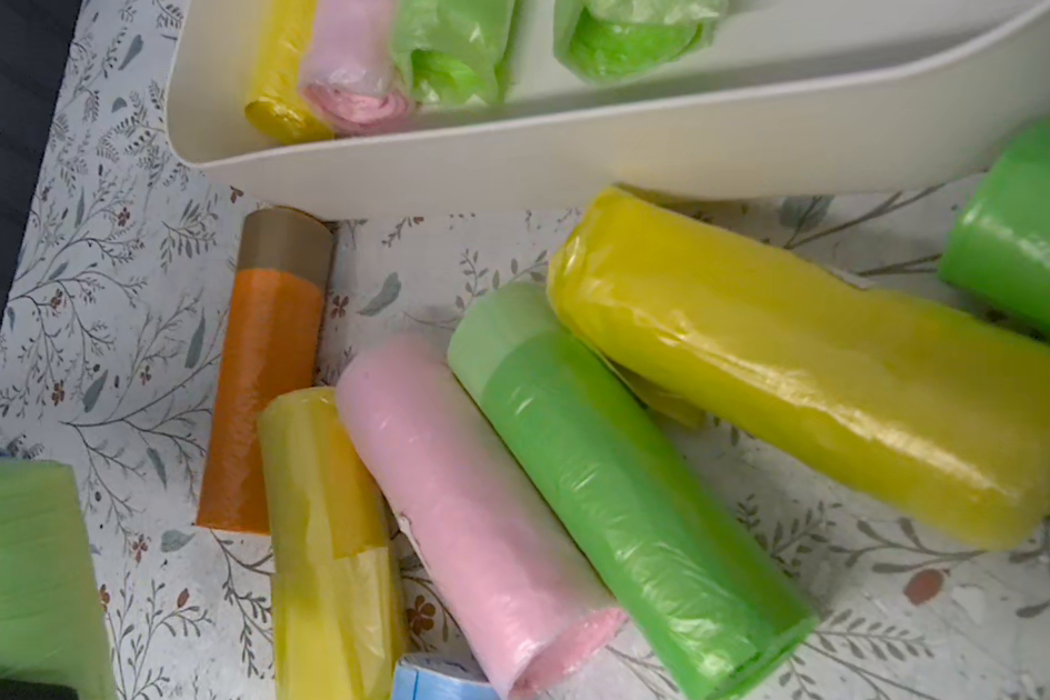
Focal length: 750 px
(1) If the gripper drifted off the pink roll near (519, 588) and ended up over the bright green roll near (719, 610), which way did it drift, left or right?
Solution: Right
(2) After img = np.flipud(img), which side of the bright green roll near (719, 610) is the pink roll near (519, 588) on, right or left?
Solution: Left
